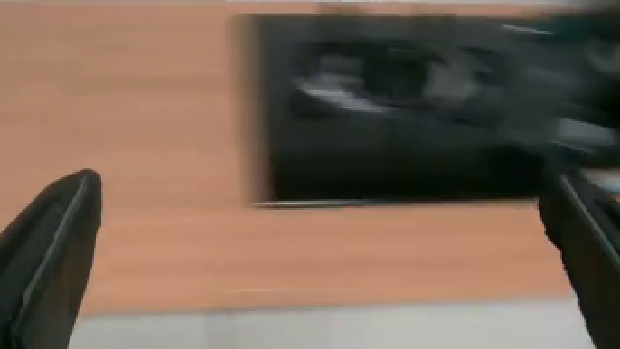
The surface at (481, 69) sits 63 centimeters from the camera.
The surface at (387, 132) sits 55 centimeters from the camera.
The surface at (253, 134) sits 54 centimeters from the camera.
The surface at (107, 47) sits 63 centimeters from the camera.
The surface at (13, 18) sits 65 centimeters from the camera.
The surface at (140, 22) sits 66 centimeters from the camera.
